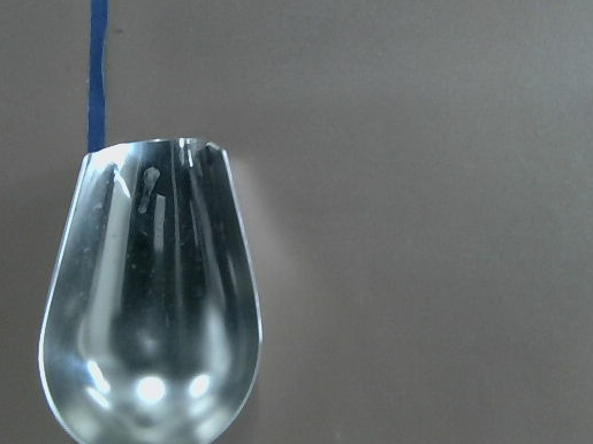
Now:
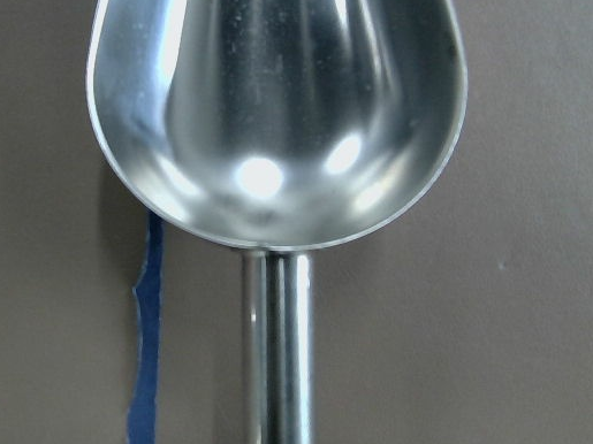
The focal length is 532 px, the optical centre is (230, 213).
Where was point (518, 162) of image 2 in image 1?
[346, 358]
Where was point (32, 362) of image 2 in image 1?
out of view
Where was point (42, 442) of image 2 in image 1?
out of view
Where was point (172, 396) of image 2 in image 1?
out of view
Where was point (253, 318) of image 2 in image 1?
out of view
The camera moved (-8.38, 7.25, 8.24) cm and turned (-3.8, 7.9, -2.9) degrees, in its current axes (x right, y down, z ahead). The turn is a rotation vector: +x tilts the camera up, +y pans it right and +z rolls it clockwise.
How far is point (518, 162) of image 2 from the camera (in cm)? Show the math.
In image 1: (346, 358)
Lens distortion: small
Corrected for the turn = (346, 358) rotated by (3.8, -7.9, 2.9) degrees = (263, 322)
Shift in x = 263 - 518 = -255 px
Pixels from centre = 263 - 230 = 33 px
Depth = (focal length * move right - pixels from centre * move ahead) / shift = (532 * (-8.38) - 33 * 8.24) / (-255) = (-4458.16 - 271.92) / (-255) = -4730.08 / (-255) = 18.5 cm
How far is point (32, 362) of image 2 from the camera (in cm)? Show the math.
In image 1: out of view, so can't triangulate
Estimated depth ~ 18.6 cm
